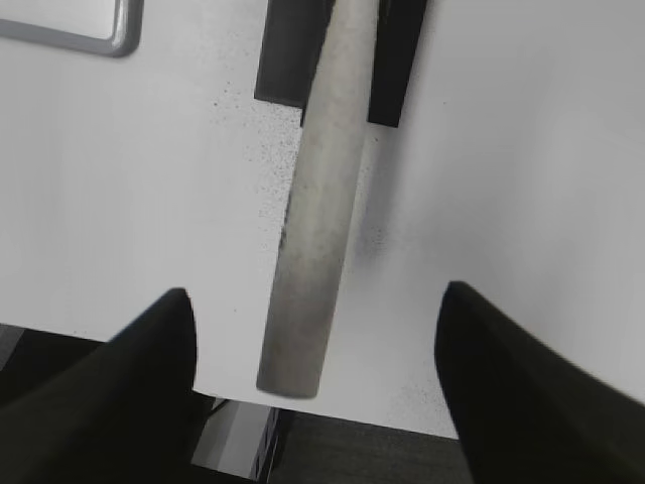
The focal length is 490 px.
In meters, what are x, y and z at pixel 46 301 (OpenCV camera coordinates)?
(-0.166, 0.047, 0.297)

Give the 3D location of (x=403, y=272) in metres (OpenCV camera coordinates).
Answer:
(0.047, 0.029, 0.294)

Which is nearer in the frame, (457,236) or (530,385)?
(530,385)

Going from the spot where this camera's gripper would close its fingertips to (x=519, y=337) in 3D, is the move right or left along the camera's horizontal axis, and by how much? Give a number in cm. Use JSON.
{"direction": "right", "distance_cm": 3.8}

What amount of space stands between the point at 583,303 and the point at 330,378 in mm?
160

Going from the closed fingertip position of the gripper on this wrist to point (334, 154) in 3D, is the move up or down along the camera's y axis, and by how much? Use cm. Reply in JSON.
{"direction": "up", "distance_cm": 4.4}

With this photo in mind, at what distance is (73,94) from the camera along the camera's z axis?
0.267 meters

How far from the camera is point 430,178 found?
279mm

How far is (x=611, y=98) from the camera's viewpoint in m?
0.267

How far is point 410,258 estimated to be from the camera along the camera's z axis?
11.47 inches

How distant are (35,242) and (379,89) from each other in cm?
21.4

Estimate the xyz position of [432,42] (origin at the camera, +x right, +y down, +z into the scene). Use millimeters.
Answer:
(57, -94, 260)

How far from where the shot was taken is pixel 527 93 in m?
0.266

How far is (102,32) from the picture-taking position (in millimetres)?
254

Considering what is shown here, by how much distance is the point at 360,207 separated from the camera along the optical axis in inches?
11.15

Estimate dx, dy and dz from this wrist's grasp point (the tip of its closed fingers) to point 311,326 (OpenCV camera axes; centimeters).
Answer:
(-0.2, 0.3, 1.7)

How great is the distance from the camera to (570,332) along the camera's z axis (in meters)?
0.304

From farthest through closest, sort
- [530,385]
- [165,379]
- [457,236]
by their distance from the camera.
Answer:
[457,236]
[165,379]
[530,385]

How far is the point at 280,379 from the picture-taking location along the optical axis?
139 millimetres

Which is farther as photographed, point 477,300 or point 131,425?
point 477,300

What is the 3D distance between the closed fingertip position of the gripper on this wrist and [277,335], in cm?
2.2

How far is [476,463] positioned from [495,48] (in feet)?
0.724

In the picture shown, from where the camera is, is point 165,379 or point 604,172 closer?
point 165,379

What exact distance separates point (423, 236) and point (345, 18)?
0.585 ft

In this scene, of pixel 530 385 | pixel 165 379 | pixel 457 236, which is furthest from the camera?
pixel 457 236

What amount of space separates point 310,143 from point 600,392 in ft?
0.283

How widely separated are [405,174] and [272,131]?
7.8 centimetres
